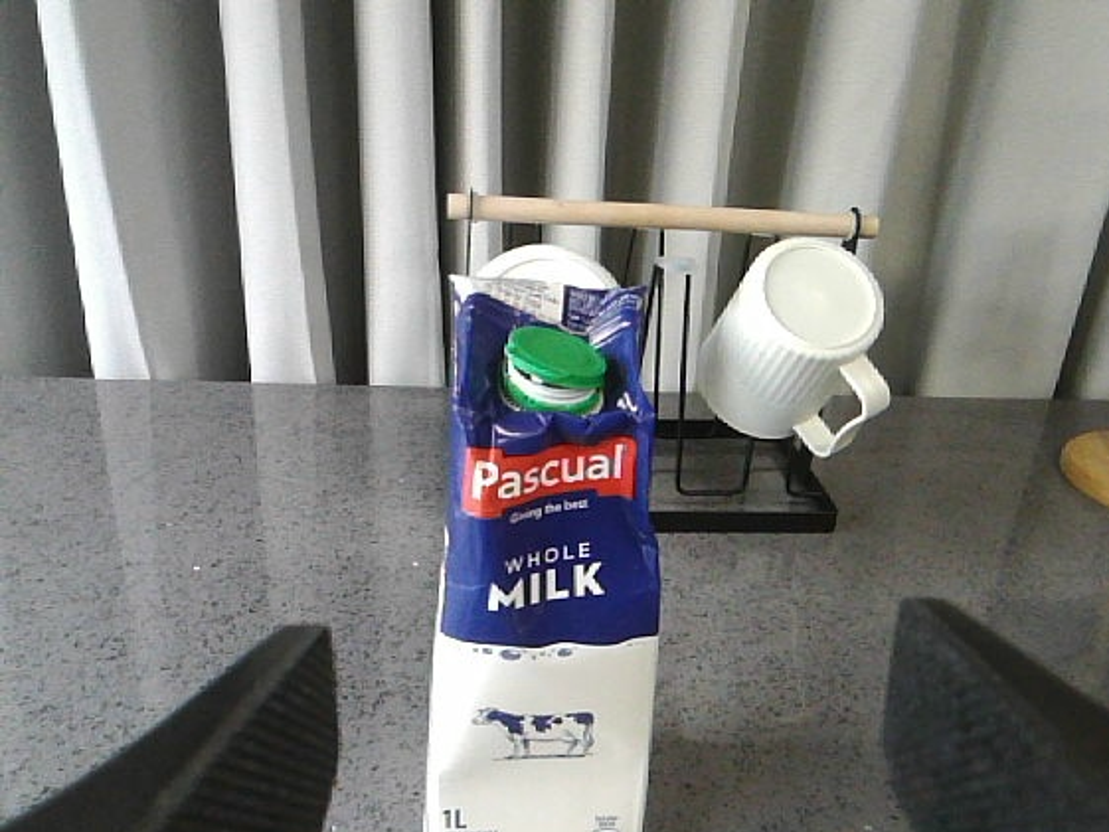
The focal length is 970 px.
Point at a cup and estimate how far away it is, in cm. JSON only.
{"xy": [797, 327], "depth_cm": 49.8}
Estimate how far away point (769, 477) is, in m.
0.628
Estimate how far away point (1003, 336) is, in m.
0.777
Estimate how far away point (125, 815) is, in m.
0.075
